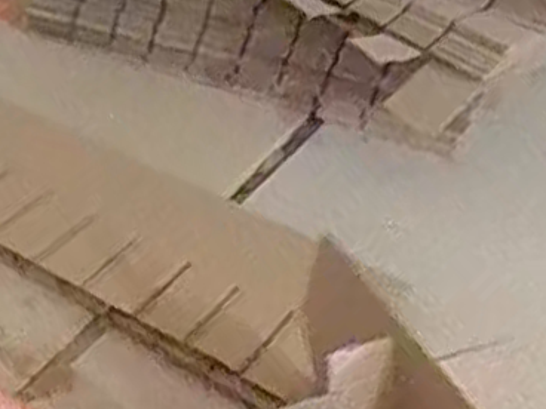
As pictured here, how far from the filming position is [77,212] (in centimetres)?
59.6

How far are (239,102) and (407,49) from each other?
15.2cm

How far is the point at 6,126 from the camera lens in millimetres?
669

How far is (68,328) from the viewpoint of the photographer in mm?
547

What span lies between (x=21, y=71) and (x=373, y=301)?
421mm

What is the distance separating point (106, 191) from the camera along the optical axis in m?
0.62

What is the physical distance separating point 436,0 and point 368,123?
0.10m

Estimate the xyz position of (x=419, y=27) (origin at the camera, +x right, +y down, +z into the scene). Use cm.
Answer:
(9.7, -11.8, 66.7)

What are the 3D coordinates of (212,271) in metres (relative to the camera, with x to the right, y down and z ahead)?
(-0.035, 0.039, 0.582)

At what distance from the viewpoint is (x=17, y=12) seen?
0.80 m

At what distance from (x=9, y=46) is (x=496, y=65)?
377 mm

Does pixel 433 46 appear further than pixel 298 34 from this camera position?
No

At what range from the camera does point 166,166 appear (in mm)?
666

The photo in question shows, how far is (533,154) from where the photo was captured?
73.3 cm

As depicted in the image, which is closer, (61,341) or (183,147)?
(61,341)

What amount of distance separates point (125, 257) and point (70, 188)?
0.234ft

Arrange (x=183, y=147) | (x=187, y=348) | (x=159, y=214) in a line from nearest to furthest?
(x=187, y=348), (x=159, y=214), (x=183, y=147)

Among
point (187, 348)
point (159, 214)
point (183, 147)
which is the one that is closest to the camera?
point (187, 348)

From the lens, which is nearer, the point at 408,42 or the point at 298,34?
the point at 408,42

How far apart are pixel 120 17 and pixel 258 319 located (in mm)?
321

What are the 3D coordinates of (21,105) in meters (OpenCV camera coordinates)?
(-0.179, -0.070, 0.694)

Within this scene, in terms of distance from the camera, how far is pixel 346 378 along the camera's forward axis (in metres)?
0.40

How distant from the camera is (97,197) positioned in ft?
2.00
